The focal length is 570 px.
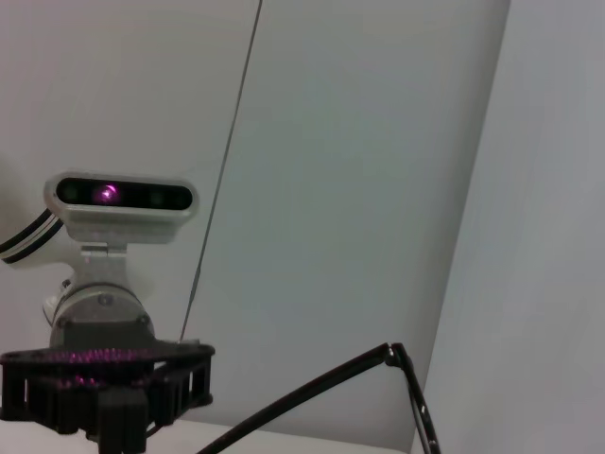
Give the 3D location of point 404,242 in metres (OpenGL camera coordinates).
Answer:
(0.141, -0.021, -0.846)

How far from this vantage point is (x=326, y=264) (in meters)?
0.82

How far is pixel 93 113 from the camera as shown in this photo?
0.69 m

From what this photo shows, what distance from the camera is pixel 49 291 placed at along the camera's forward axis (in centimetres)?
72.5

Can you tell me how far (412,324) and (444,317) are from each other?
5.0 centimetres

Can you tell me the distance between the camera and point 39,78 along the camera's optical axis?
2.175 feet

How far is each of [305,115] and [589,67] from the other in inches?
13.64

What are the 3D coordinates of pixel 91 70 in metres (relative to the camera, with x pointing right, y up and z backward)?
(-0.255, 0.185, -0.676)

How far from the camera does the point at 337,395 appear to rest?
86.5 centimetres

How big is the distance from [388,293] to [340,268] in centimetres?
8.8

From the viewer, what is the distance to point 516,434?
681 millimetres

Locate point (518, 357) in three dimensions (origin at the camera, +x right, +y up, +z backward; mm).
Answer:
(256, -158, -705)

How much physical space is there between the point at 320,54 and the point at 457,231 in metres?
0.33

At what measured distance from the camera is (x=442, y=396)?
841mm

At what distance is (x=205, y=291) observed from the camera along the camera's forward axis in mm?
779

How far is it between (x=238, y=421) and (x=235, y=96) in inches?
17.81

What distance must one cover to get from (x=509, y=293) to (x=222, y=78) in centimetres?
45.8

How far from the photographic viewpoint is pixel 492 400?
73.4 centimetres
